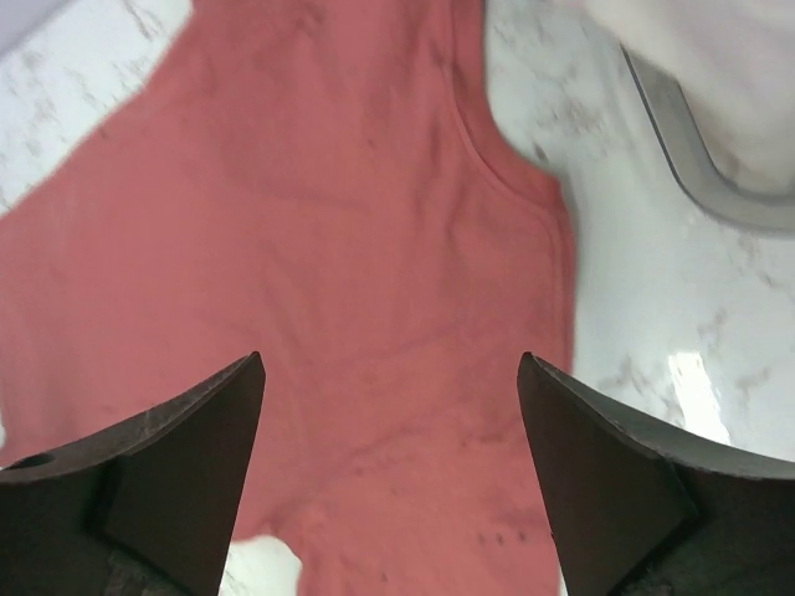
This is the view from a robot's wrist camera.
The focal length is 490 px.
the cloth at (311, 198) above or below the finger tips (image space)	above
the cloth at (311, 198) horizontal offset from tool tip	left: 6.1 cm
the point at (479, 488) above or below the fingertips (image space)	below
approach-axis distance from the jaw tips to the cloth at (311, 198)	22.1 cm
